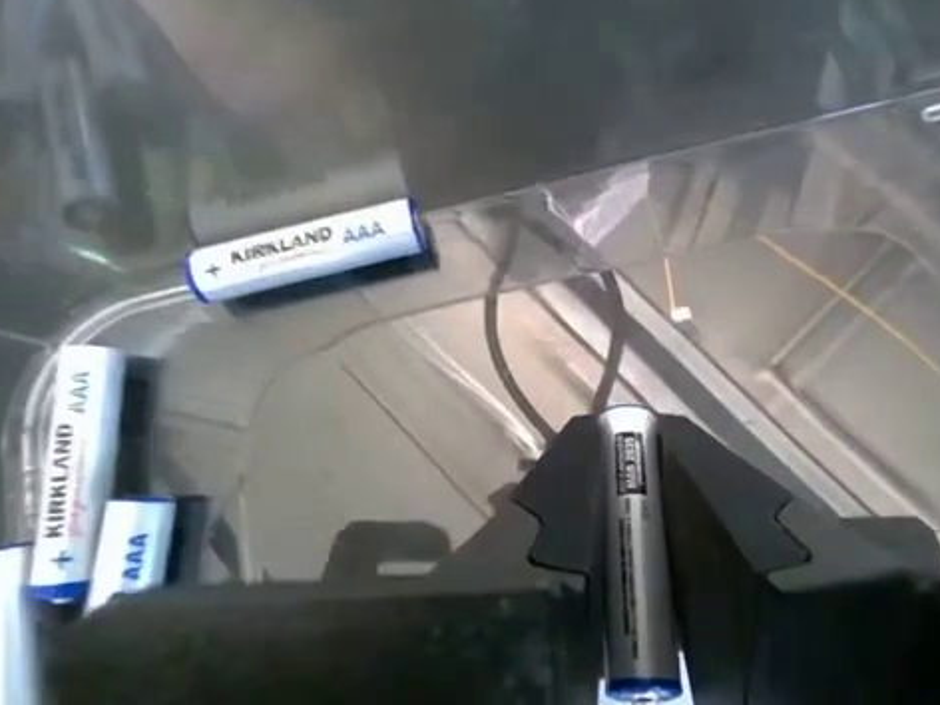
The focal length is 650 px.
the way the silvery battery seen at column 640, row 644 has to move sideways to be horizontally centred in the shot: left.
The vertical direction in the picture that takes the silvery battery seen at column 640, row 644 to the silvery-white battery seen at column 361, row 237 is up.
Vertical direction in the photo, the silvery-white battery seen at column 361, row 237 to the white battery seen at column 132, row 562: down.
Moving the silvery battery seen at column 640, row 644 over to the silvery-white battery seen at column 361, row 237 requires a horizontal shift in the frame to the left.
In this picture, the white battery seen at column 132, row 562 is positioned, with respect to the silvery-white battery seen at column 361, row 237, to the left.
